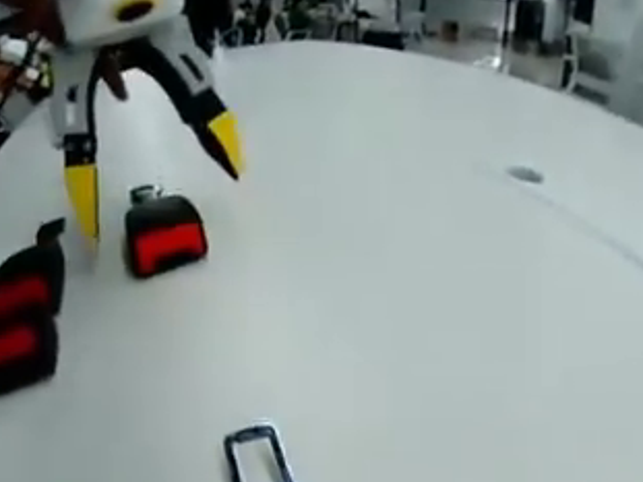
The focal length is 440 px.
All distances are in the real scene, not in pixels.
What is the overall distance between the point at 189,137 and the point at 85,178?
0.297 meters

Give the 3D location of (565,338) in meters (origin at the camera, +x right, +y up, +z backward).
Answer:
(0.134, -0.047, -0.209)

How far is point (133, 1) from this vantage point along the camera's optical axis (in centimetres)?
21.1

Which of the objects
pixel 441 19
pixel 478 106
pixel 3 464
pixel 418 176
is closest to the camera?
pixel 3 464

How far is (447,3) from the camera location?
5.437m

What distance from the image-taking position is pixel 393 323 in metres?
0.222

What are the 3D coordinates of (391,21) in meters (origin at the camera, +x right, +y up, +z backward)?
(0.973, 3.216, -5.711)

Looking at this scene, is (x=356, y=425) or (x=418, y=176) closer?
(x=356, y=425)

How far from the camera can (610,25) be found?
375.5 cm

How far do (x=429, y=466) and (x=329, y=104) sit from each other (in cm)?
58.2

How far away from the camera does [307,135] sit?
505 mm

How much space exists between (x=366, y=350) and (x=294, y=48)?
1425mm

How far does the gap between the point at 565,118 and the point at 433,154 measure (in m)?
0.404

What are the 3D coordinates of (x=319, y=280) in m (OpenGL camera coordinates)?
(-0.001, -0.023, -0.256)

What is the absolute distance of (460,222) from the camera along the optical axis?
318 millimetres

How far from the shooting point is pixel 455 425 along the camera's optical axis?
166 mm

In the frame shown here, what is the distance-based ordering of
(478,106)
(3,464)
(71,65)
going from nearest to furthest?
(3,464) → (71,65) → (478,106)

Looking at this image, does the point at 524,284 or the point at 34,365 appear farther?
the point at 524,284

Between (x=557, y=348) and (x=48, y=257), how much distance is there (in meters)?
0.314

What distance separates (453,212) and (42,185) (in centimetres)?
46.2

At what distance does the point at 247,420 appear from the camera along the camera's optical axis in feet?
0.562

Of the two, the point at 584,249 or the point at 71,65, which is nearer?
the point at 71,65

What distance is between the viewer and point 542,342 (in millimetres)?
207
